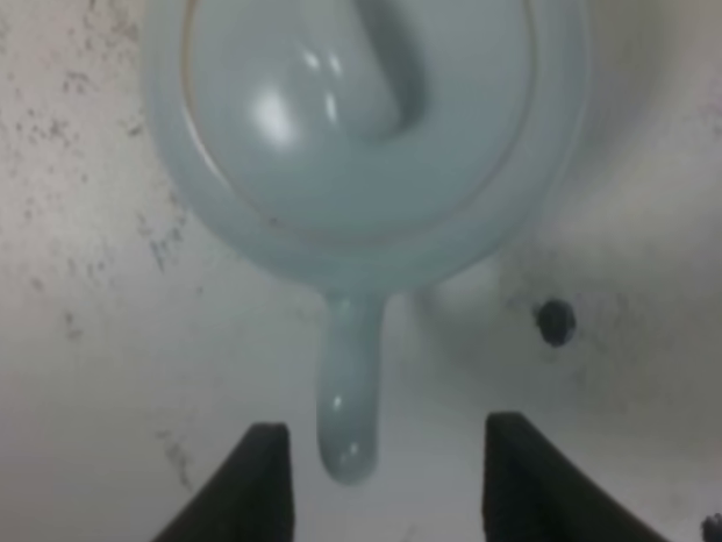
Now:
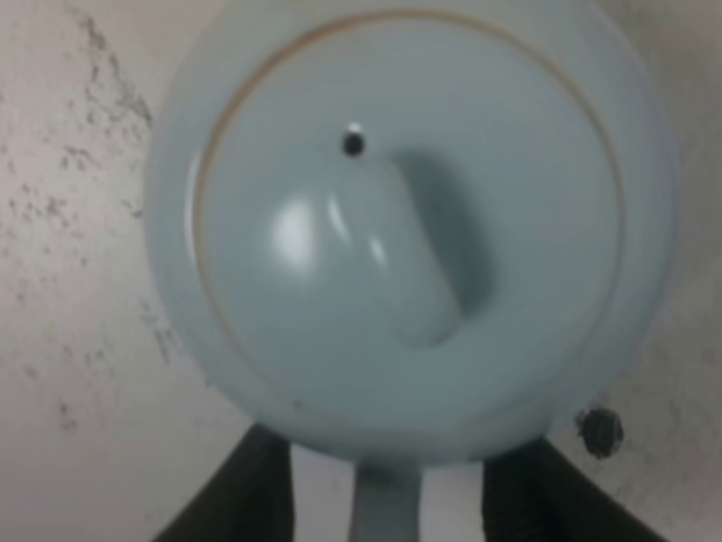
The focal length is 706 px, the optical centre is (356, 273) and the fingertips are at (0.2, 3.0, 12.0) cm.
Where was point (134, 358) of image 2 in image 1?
[132, 268]
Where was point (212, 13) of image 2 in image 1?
out of view
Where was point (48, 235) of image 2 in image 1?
[52, 155]
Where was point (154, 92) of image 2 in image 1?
[140, 9]
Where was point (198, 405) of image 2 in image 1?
[191, 310]
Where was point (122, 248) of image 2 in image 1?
[119, 165]
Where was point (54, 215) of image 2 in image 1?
[57, 136]
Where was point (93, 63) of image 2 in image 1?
out of view
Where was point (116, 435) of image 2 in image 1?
[118, 341]
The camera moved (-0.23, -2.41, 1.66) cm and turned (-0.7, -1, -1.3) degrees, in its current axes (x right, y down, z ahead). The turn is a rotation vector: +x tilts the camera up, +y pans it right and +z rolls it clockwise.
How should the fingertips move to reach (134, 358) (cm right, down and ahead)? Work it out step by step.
In image 1: (132, 268)
Lens distortion: small
With the camera's turn undone = (132, 268) rotated by (0.7, 1, 1.3) degrees = (146, 255)
Shift in y = 255 - 358 = -103 px
Pixels from centre = 255 - 273 = -18 px
Depth = (focal length × move down - pixels from centre × move ahead) / shift = (706 × (-2.41) - (-18) × 1.66) / (-103) = (-1701.46 - (-29.88)) / (-103) = -1671.58 / (-103) = 16.2 cm
Right of the camera = (x - centre x) × depth / focal length = (134 - 356) × 16.2 / 706 = -5.1 cm
Down from the camera = (y - centre y) × depth / focal length = (358 - 273) × 16.2 / 706 = 2.0 cm
Offset = (right, down, depth) - fingertips = (-5.1, 2.0, 16.2) - (0.2, 3.0, 12.0) = (-5.3, -1.0, 4.2) cm
If I closed now, would that point be between the fingertips? no
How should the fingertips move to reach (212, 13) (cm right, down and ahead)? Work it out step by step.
In image 1: out of view, so can't triangulate
Depth by eye ≈ 14.6 cm
Right of the camera = (x - centre x) × depth / focal length = (212 - 356) × 14.6 / 706 = -3.0 cm
Down from the camera = (y - centre y) × depth / focal length = (13 - 273) × 14.6 / 706 = -5.4 cm
Offset = (right, down, depth) - fingertips = (-3.0, -5.4, 14.6) - (0.2, 3.0, 12.0) = (-3.2, -8.4, 2.6) cm
If I closed now, would that point be between the fingertips? no
